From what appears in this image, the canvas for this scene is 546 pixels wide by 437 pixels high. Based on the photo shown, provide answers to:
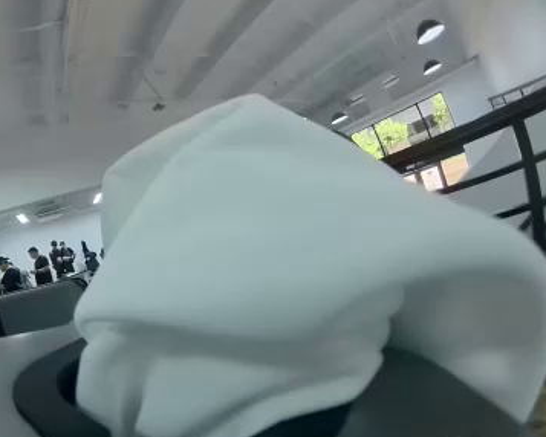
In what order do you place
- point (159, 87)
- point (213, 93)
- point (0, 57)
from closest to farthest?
point (0, 57)
point (159, 87)
point (213, 93)

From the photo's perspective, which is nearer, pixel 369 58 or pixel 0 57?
pixel 0 57

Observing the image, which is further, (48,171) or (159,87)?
(159,87)

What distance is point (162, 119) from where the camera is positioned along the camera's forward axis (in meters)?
3.785

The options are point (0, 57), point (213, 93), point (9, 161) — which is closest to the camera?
point (0, 57)

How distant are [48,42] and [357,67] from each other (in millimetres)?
5810

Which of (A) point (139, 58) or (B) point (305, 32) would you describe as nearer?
(A) point (139, 58)

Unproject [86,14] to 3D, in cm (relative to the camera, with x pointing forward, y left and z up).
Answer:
(131.6, 173.1, 216.1)

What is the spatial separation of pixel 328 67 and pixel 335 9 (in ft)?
4.784

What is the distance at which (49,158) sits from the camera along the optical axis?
227.7cm

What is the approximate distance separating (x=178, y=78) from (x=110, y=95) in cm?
126.7

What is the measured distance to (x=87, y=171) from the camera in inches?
106.57

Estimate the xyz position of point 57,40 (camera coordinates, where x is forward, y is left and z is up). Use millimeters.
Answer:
(1305, 2125, 1950)

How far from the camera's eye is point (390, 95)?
5.274 m

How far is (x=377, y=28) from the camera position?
3.785m

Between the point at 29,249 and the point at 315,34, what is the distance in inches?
271.19

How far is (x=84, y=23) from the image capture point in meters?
1.414

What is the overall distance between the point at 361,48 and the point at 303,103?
1.951m

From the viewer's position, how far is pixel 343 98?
585.8 centimetres

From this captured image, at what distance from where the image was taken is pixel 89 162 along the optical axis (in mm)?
2736

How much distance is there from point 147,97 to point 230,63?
1692mm

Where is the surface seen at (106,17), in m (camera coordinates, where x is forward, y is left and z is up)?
(1.558, 1.665, 2.296)

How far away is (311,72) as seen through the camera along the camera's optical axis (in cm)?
467.9
